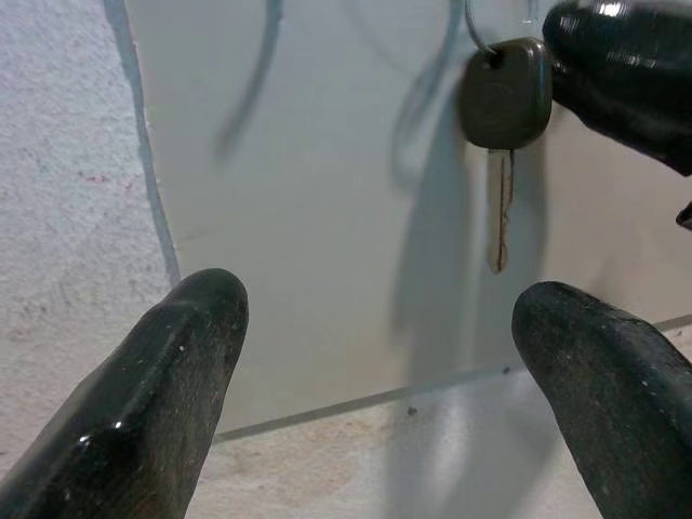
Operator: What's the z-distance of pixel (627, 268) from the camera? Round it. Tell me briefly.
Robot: The z-distance from the camera to pixel (627, 268) is 22 cm.
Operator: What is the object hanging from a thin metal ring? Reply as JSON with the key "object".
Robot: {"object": "key"}
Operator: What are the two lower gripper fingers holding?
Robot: nothing
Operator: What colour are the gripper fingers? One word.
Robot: black
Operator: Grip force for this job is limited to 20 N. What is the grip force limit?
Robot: 20 N
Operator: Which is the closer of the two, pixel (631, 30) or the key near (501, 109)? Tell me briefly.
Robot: From the camera's viewpoint, the closer of pixel (631, 30) and the key near (501, 109) is pixel (631, 30).
